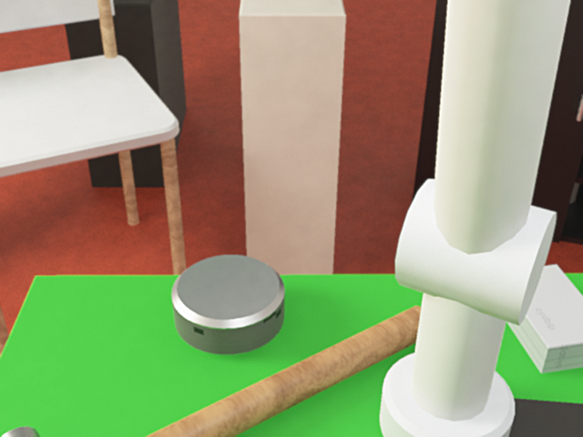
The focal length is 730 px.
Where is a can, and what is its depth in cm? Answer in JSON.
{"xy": [229, 305], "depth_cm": 53.2}
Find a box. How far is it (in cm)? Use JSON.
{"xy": [553, 323], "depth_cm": 53.2}
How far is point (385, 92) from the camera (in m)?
2.63
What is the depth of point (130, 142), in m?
1.36
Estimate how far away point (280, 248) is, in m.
1.63
